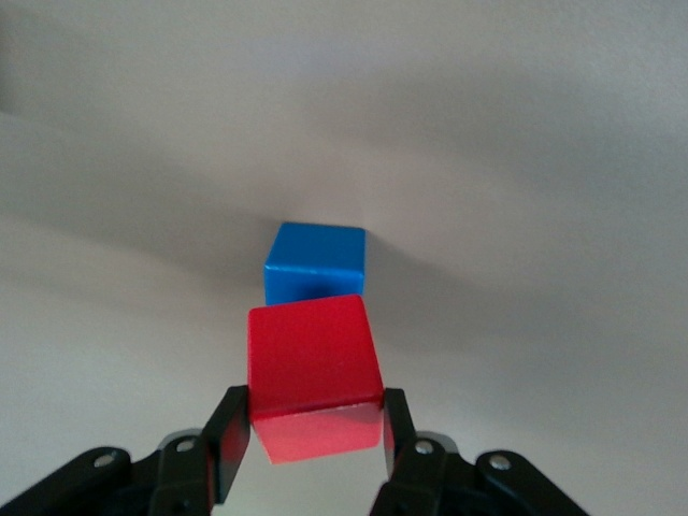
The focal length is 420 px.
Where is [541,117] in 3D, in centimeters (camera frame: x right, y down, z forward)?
(9.6, -7.0, 20.4)

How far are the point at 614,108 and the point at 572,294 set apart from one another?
4.38 inches

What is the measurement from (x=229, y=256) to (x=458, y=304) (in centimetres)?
14.7

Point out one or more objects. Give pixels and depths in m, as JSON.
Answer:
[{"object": "blue cube", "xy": [314, 261], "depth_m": 0.210}, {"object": "red block", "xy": [314, 376], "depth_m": 0.155}]

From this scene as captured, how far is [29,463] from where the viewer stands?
384mm

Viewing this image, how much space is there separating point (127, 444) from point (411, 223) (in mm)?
318

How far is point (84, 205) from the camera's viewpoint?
241 millimetres

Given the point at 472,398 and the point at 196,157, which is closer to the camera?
the point at 196,157

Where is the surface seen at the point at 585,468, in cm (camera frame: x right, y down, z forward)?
(20.1, 17.6, 34.7)

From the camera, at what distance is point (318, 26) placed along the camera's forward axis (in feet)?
0.615

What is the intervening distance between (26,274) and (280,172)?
7.41 inches

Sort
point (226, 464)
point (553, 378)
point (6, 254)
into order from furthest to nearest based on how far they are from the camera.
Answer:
point (553, 378) > point (6, 254) > point (226, 464)

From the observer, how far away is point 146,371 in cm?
31.2

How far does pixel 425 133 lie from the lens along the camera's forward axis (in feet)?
0.691

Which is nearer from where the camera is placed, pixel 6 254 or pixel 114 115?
pixel 114 115

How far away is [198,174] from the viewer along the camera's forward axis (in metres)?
0.228

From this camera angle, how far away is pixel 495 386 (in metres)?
0.302

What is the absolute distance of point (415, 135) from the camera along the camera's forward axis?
21.1cm
